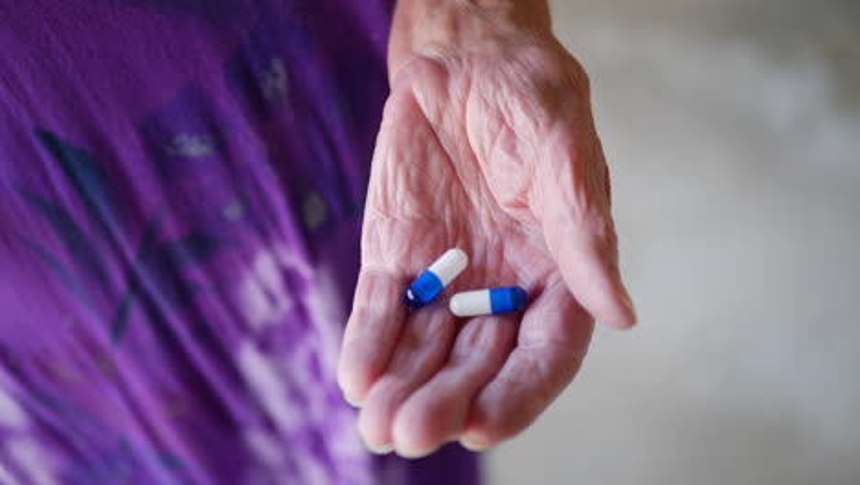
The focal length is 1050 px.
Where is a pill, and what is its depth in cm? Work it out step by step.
Location: (489, 302)
Opposite edges: (451, 305), (528, 296)
Size in pixels = √((528 - 451)² + (305 - 296)²) = 78 px
Real size ≈ 1.9 cm
Depth = focal length × real size / size in pixels = 1050 × 1.9 / 78 = 25.6 cm
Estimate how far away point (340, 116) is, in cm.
28.0
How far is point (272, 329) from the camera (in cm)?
27.8
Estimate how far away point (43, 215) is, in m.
0.260
